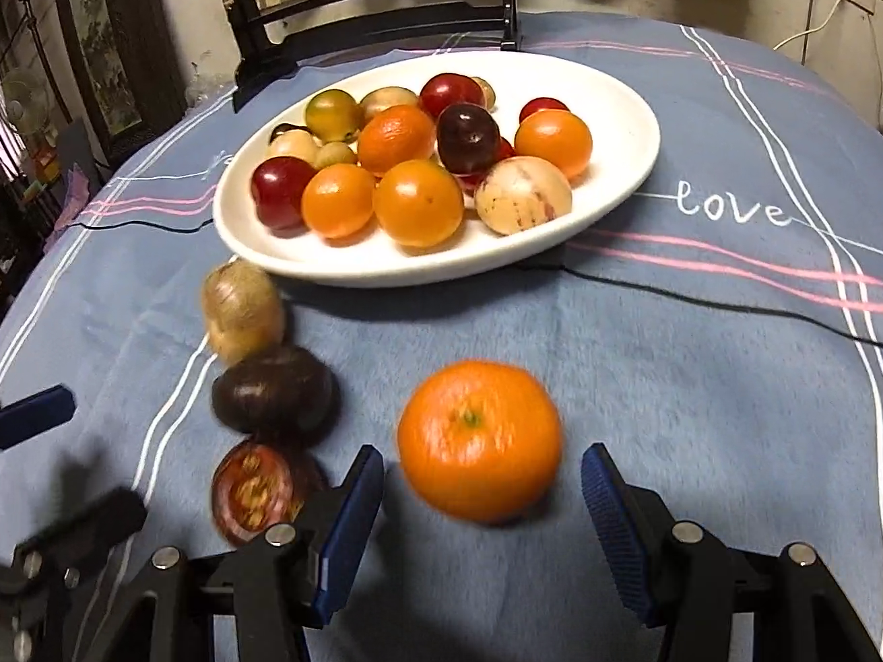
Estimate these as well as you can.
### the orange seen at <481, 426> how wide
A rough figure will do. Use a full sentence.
The real width of the orange seen at <481, 426> is roughly 0.04 metres.

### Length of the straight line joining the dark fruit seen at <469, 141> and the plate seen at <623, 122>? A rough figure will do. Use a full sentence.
The plate seen at <623, 122> lies at a distance from the dark fruit seen at <469, 141> of about 0.11 metres.

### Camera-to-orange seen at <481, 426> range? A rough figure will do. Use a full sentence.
The orange seen at <481, 426> sits 0.10 metres from the camera.

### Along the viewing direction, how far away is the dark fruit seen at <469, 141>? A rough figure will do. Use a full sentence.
From the lens, the dark fruit seen at <469, 141> is about 0.15 metres away.

